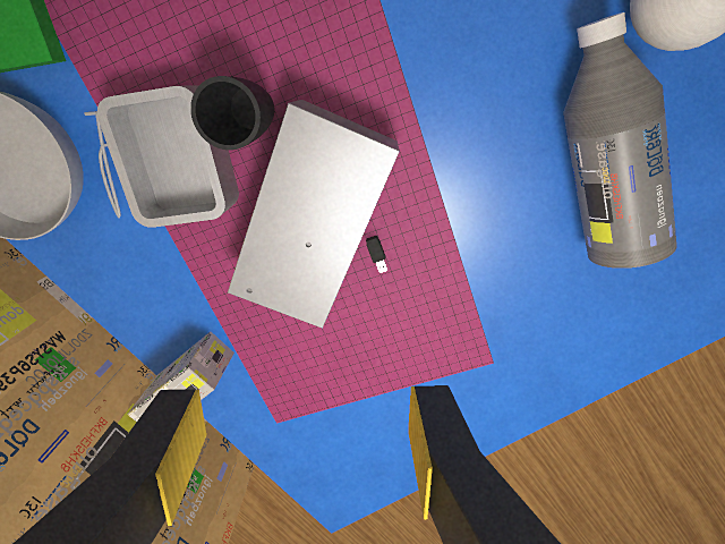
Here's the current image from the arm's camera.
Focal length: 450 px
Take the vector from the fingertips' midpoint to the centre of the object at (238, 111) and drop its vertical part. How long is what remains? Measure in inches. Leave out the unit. 4.2
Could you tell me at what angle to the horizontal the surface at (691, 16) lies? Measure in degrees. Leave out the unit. 37
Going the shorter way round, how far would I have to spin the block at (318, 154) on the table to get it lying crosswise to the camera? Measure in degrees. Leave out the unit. 68
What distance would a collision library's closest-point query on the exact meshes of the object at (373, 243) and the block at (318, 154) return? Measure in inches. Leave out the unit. 0.4
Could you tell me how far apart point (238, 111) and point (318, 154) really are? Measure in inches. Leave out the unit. 3.7
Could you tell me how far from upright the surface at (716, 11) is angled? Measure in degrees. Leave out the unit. 65
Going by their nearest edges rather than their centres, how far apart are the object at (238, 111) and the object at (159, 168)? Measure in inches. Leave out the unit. 0.2
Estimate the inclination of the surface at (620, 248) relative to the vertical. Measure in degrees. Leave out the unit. 55
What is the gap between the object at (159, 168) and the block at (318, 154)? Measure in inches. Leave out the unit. 1.0
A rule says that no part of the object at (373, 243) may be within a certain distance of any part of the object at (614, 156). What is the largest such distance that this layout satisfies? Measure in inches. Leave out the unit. 6.8
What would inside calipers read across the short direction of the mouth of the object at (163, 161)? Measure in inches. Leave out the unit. 2.7
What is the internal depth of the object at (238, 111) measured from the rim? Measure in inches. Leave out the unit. 2.6
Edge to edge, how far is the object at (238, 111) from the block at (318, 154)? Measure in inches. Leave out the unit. 0.5
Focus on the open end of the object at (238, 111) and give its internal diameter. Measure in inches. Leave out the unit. 1.7
